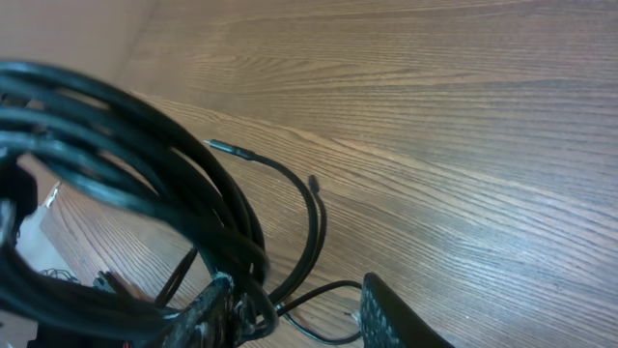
- the point at [191, 78] depth from viewpoint: 27.1 inches
- the point at [521, 269] depth: 11.3 inches
- the point at [423, 127] depth (from camera): 15.0 inches
- the point at [108, 277] distance to camera: 22.9 inches
